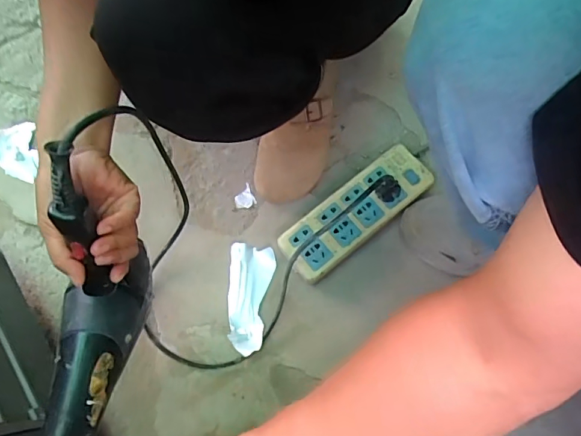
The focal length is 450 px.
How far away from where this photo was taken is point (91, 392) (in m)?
0.419

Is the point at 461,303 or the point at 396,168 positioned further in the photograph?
the point at 396,168

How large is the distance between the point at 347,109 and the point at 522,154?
0.464 m

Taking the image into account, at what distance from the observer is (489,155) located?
26.3 centimetres

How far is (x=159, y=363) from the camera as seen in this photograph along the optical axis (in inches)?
24.20

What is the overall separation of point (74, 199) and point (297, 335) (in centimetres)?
35.1

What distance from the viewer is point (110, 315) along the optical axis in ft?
1.504

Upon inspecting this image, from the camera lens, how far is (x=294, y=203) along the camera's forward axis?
649mm

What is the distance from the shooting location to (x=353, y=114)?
0.695 metres

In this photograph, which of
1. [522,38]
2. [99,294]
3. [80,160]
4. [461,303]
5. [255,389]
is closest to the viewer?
[522,38]

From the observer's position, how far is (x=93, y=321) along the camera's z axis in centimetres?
44.4

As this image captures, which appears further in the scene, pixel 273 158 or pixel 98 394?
pixel 273 158

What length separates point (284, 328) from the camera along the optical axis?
0.607 meters

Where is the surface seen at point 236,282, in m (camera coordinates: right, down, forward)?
(-0.074, 0.088, 0.622)

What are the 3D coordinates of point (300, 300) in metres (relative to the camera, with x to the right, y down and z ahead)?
(0.013, 0.112, 0.616)

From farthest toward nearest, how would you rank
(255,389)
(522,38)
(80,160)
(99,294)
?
(255,389), (99,294), (80,160), (522,38)

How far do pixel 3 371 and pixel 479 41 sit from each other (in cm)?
49.8

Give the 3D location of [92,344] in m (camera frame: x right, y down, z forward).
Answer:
(-0.189, 0.120, 0.434)

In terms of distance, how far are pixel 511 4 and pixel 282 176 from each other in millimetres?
439

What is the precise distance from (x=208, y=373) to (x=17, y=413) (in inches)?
8.95

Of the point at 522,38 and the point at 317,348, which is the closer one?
the point at 522,38

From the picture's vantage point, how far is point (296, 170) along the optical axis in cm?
64.7

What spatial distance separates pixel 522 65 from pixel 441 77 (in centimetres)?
4.2
